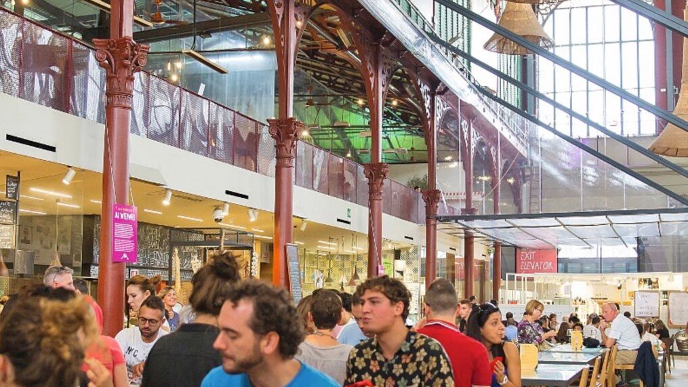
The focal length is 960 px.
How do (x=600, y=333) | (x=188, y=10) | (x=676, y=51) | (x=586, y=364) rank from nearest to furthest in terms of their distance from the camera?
1. (x=586, y=364)
2. (x=600, y=333)
3. (x=188, y=10)
4. (x=676, y=51)

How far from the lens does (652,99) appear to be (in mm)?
38129

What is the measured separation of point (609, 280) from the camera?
31.0 metres

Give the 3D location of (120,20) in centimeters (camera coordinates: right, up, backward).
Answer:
(-262, 202, -1130)

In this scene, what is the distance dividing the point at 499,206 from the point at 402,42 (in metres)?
7.67

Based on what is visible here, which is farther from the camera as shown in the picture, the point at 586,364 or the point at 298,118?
the point at 298,118

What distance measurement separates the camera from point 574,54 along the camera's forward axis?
1572 inches

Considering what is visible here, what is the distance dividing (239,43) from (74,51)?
10.1 m

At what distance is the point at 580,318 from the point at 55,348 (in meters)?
27.7

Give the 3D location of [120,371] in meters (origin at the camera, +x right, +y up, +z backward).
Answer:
(-1.12, -0.89, -4.81)

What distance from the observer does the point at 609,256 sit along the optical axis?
39.3 metres

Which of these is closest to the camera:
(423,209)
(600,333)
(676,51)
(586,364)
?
(586,364)

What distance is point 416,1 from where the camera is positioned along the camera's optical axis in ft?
69.5

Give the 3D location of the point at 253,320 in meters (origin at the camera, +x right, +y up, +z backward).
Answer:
(-0.27, -0.38, -2.89)

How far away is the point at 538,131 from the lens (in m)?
24.8

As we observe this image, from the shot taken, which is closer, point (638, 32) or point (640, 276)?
point (640, 276)

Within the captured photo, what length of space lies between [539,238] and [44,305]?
1076 inches

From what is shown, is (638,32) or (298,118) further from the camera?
(638,32)

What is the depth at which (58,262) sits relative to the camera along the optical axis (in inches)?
525

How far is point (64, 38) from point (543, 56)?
625cm

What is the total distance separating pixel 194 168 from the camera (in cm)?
1474

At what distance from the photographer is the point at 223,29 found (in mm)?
21540

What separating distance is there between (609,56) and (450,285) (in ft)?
119
